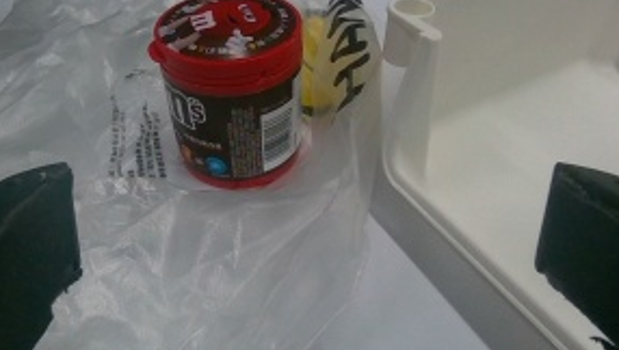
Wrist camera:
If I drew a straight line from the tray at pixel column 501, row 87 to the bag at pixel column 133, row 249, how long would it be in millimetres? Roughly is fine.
217

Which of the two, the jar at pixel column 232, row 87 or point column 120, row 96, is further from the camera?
point column 120, row 96

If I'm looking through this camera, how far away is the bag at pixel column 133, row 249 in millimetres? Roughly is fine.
165

